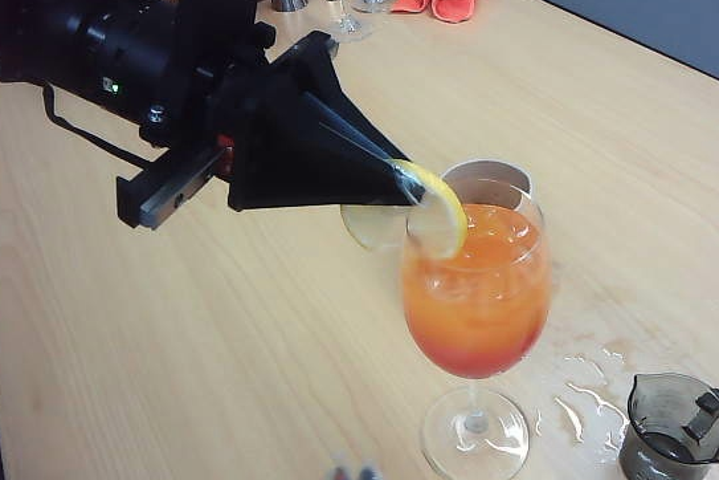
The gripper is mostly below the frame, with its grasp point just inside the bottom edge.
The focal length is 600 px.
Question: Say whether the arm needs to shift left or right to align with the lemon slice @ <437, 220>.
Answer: right

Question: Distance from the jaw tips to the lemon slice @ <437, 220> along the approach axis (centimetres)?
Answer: 18.2

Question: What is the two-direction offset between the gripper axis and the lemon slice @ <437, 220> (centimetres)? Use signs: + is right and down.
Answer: [1.7, 5.5]

